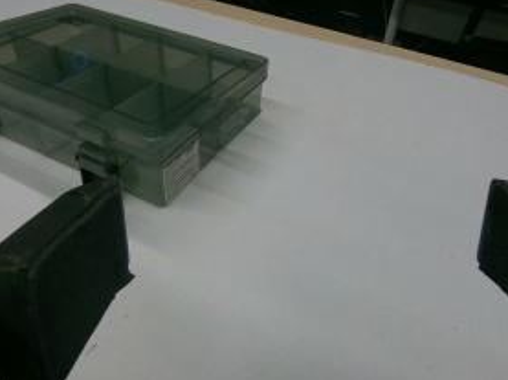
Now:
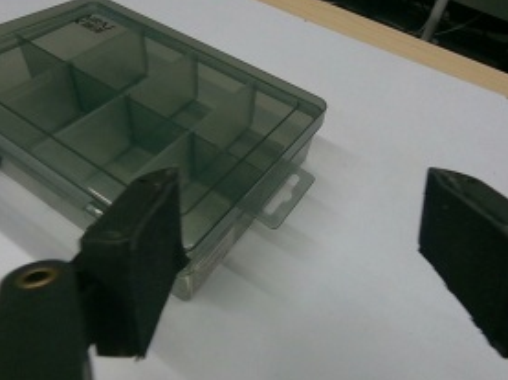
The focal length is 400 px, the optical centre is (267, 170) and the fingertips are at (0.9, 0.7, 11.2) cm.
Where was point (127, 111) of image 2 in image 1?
[105, 74]
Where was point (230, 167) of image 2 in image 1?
[185, 99]
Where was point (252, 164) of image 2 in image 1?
[204, 96]
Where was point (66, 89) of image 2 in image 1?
[53, 66]
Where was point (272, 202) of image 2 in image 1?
[226, 124]
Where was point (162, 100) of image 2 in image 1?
[133, 65]
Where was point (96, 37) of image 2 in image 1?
[76, 29]
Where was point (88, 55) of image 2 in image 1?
[70, 41]
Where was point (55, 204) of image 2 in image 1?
[50, 153]
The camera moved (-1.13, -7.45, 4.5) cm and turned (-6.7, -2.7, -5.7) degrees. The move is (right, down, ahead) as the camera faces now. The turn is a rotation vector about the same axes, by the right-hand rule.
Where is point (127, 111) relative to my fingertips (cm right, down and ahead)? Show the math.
Same point in image 1: (105, 74)
Lens distortion: small
Corrected for the turn = (105, 74) rotated by (6.7, 2.7, 5.7) degrees = (134, 10)
Parallax in y = 10 - 111 = -101 px
Pixels from centre = 10 - 170 = -160 px
Depth = (focal length · move down - pixels from centre · move ahead) / parallax = (400 · (-7.45) - (-160) · 4.5) / (-101) = (-2980 - (-720)) / (-101) = -2260 / (-101) = 22.4 cm
Right of the camera = (x - centre x) · depth / focal length = (127 - 267) · 22.4 / 400 = -7.8 cm
Down from the camera = (y - centre y) · depth / focal length = (111 - 170) · 22.4 / 400 = -3.3 cm
Offset = (right, down, depth) - fingertips = (-7.8, -3.3, 22.4) - (0.9, 0.7, 11.2) = (-8.7, -4.0, 11.2) cm
Between the fingers? no
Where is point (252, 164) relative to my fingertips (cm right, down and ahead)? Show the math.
Same point in image 1: (204, 96)
Lens distortion: small
Corrected for the turn = (204, 96) rotated by (6.7, 2.7, 5.7) degrees = (232, 42)
Parallax in y = 42 - 164 = -122 px
Pixels from centre = 42 - 170 = -128 px
Depth = (focal length · move down - pixels from centre · move ahead) / parallax = (400 · (-7.45) - (-128) · 4.5) / (-122) = (-2980 - (-576)) / (-122) = -2404 / (-122) = 19.7 cm
Right of the camera = (x - centre x) · depth / focal length = (252 - 267) · 19.7 / 400 = -0.7 cm
Down from the camera = (y - centre y) · depth / focal length = (164 - 170) · 19.7 / 400 = -0.3 cm
Offset = (right, down, depth) - fingertips = (-0.7, -0.3, 19.7) - (0.9, 0.7, 11.2) = (-1.6, -1.0, 8.5) cm
Between the fingers? no
